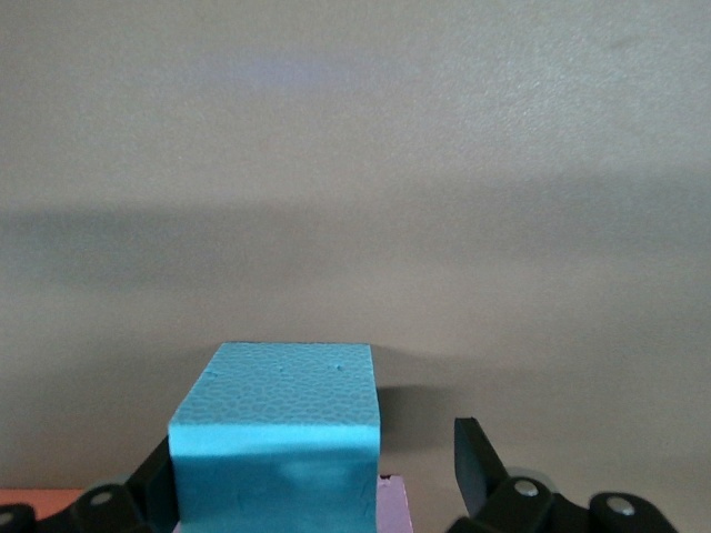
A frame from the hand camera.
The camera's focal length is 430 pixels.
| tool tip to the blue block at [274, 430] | 5.0 cm |
